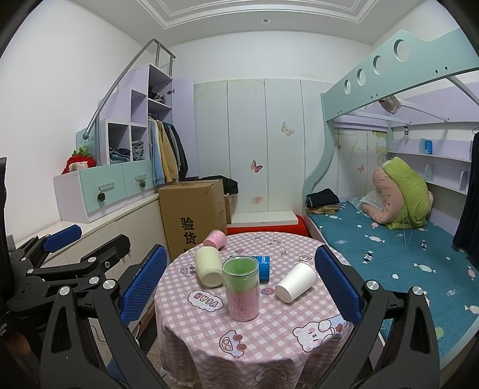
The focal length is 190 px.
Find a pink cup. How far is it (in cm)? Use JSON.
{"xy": [217, 238], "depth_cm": 63.5}
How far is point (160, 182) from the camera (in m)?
1.43
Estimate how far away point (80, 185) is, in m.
0.70
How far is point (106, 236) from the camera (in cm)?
77.6
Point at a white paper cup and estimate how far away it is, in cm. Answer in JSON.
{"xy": [301, 277], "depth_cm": 37.1}
